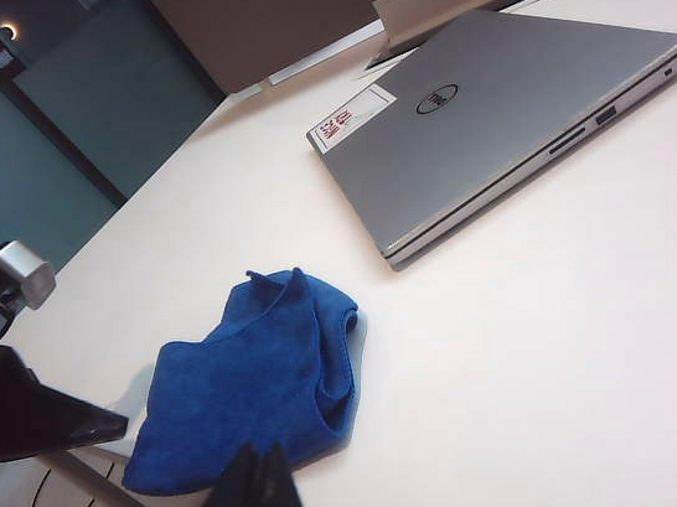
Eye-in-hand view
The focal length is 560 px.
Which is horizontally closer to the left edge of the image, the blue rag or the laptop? The blue rag.
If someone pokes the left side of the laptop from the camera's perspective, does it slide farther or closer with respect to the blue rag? Farther.
